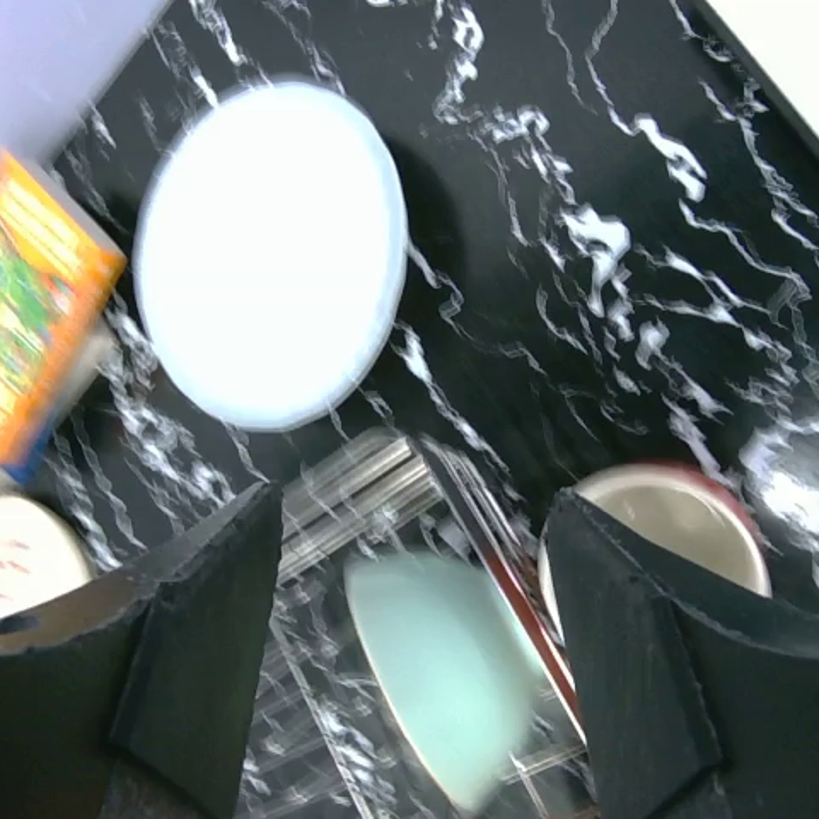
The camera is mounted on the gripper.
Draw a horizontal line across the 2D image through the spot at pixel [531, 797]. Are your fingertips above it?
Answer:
Yes.
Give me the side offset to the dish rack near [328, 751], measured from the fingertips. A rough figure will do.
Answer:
6 cm left to line up with the dish rack near [328, 751].
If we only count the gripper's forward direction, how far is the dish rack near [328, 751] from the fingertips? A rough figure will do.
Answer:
It's 3 cm.
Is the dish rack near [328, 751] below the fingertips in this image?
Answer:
Yes.
